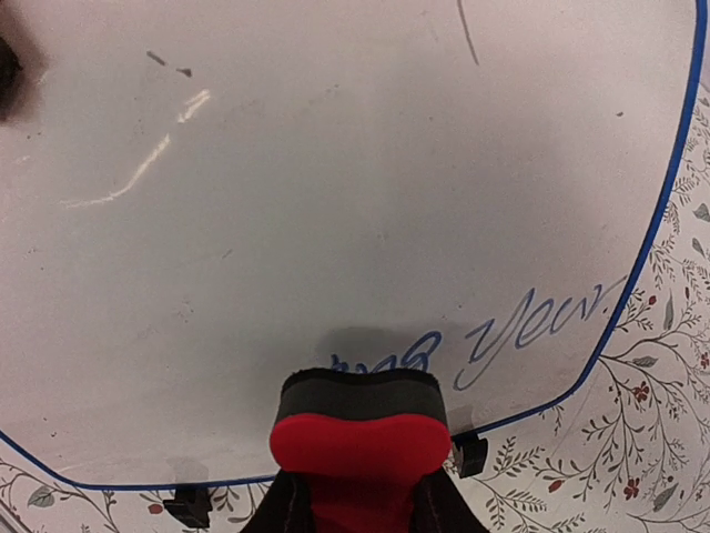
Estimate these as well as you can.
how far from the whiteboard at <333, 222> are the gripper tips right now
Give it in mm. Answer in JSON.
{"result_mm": 63}
